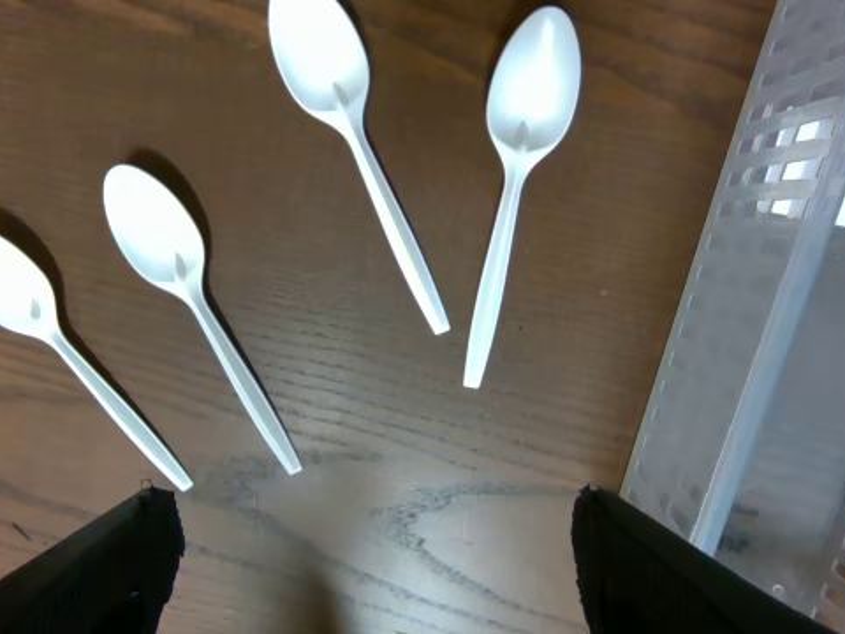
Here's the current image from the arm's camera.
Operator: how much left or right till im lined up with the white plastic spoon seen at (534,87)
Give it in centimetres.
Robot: 7.0 centimetres right
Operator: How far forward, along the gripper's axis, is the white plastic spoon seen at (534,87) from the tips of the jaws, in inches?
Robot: 7.4 inches
